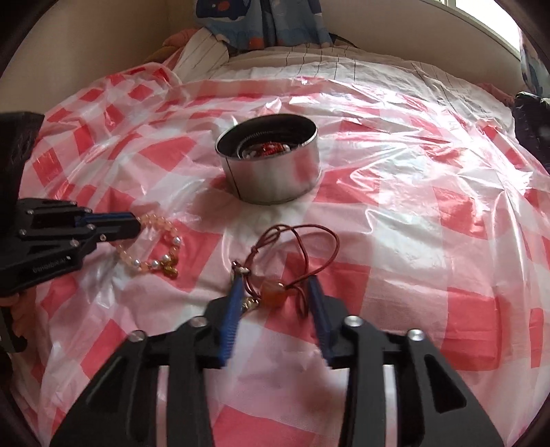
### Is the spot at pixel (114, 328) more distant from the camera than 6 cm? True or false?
true

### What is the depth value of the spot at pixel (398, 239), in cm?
13.1 cm

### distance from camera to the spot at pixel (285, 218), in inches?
6.7 in

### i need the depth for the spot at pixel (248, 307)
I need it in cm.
12.8 cm

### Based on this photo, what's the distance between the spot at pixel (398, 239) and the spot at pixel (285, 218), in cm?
8.9 cm

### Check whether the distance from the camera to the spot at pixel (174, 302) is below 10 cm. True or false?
false

